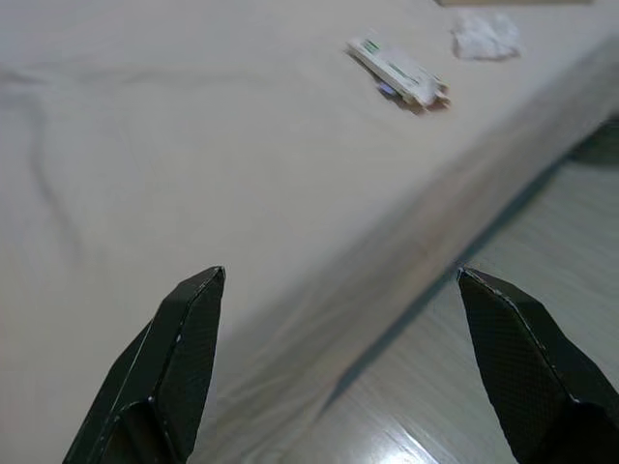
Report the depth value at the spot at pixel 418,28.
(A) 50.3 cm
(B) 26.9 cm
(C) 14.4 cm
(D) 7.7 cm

(A) 50.3 cm

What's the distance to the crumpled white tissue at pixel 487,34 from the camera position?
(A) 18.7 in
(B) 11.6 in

(A) 18.7 in

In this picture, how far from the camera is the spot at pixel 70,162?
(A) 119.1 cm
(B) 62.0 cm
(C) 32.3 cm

(C) 32.3 cm

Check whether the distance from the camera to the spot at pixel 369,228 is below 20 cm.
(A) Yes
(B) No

(B) No

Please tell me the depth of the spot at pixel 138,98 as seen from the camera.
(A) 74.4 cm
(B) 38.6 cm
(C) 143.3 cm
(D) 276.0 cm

(B) 38.6 cm

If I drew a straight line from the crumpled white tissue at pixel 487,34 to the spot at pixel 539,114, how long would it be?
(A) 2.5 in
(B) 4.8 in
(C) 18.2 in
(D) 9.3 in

(B) 4.8 in

